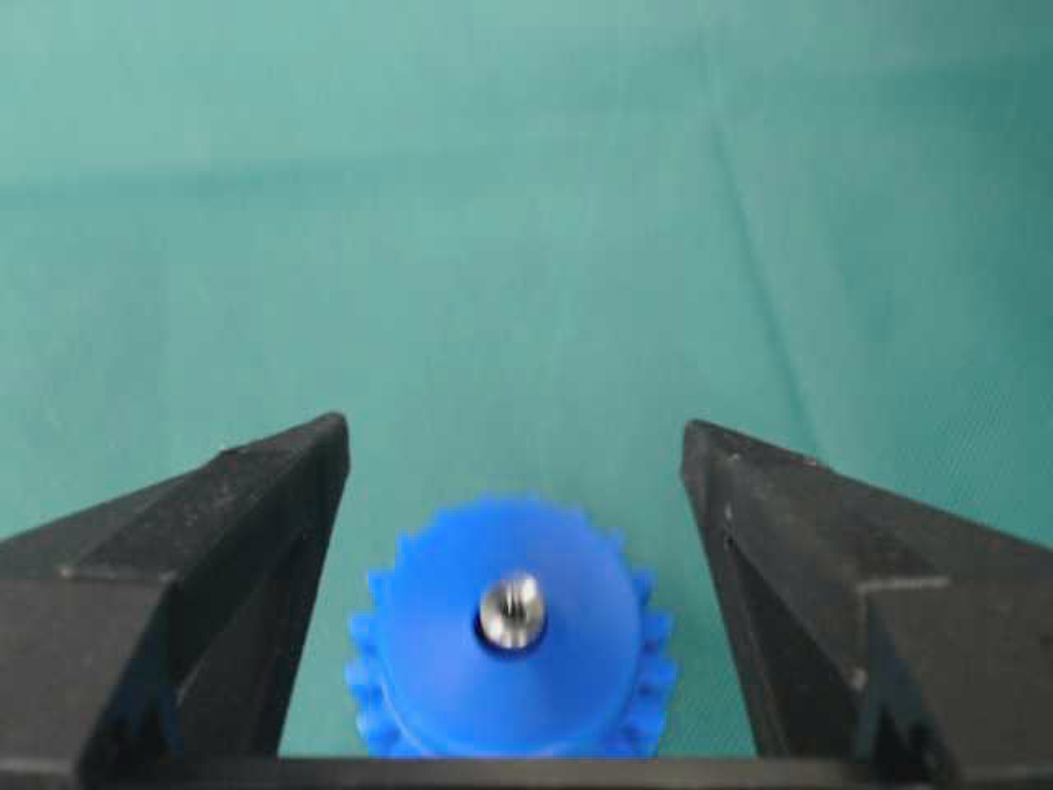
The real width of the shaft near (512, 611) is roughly 0.5 in.
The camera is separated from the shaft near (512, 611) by 7.7 in.
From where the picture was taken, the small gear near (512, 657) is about 7.6 in away.
